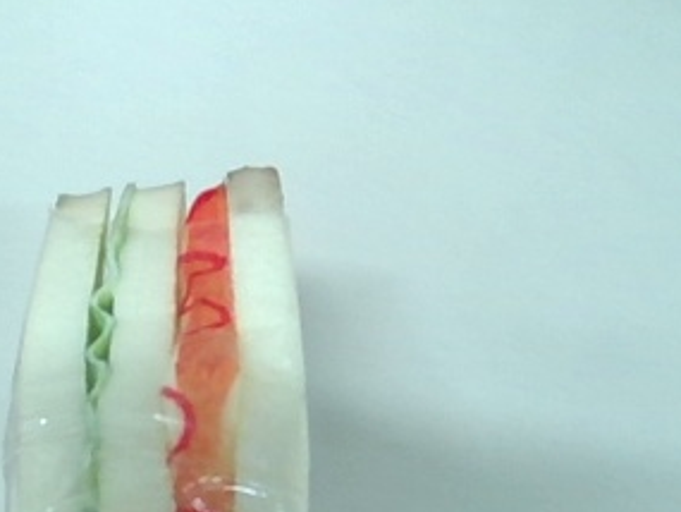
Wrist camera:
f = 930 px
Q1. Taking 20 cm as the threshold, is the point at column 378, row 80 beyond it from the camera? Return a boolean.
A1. True

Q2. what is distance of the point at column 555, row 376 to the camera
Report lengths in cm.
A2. 29.6 cm from the camera.

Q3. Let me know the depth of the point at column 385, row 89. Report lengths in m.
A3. 0.288 m or so.

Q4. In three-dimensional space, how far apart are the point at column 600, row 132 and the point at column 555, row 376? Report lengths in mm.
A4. I get 74 mm.

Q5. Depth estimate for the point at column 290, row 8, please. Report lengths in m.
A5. Approximately 0.285 m.

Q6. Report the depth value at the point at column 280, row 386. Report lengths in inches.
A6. 5.5 in, roughly.

